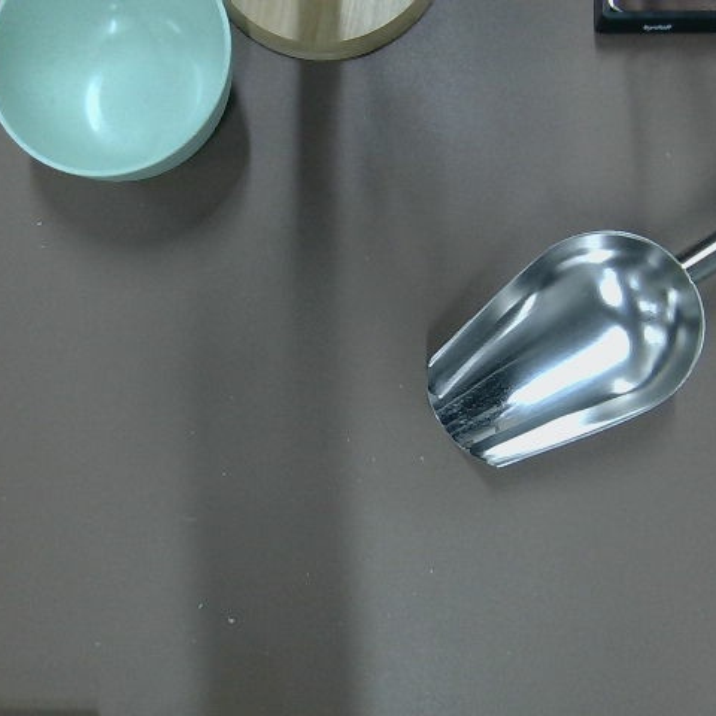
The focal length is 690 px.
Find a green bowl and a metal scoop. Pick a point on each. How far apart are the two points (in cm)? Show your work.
Green bowl: pixel (111, 88), depth ≈ 41.5 cm
Metal scoop: pixel (591, 336), depth ≈ 37.0 cm
Difference in the image plane ≈ 31.3 cm
Depth difference = 41.5 - 37.0 = 4.5 cm
Total distance = sqrt(difference in the image plane^2 + depth difference^2) = sqrt(31.3^2 + 4.5^2) = 31.6 cm
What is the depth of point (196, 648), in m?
0.395
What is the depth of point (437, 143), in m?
0.409
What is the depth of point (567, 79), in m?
0.408
